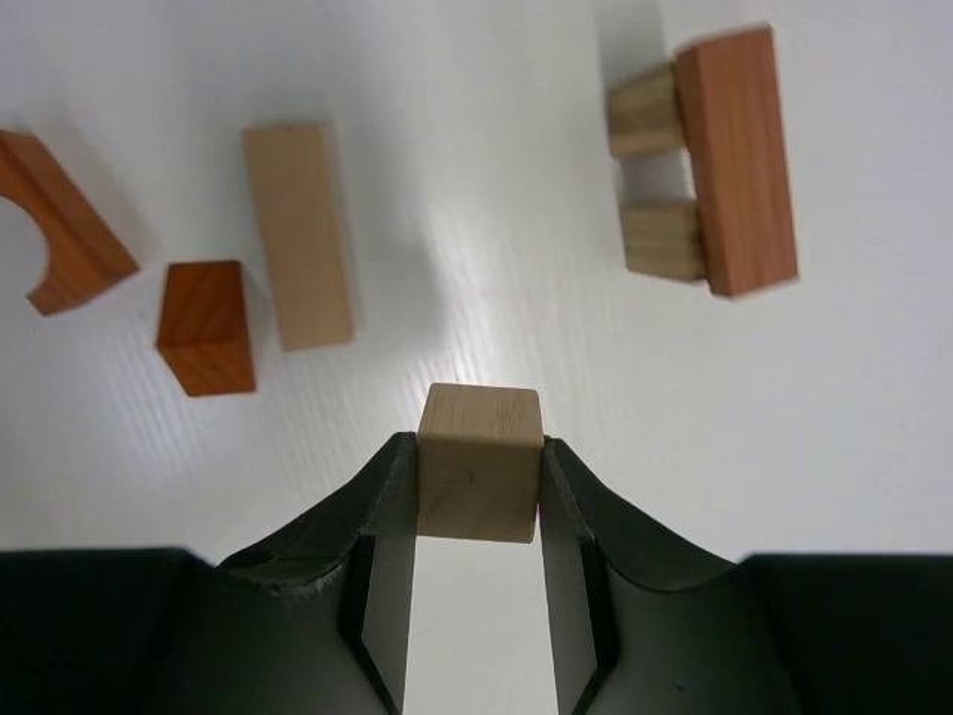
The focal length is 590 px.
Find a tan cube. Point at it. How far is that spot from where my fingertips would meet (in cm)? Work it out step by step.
Where the fingertips would meet: at (476, 450), depth ≈ 14.9 cm
Tan cube: at (481, 432), depth ≈ 13.7 cm
Ahead = object depth - fingertip depth = 13.7 - 14.9 = -1.2 cm
Right of the fingertips ≈ 0.1 cm
Down from the fingertips ≈ -0.6 cm
Straight-line distance = sqrt(ahead^2 + right^2 + down^2) = sqrt((-1.2)^2 + 0.1^2 + (-0.6)^2) = 1.3 cm
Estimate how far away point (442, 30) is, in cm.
24.0
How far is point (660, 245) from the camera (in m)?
0.243
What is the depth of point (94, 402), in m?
0.249
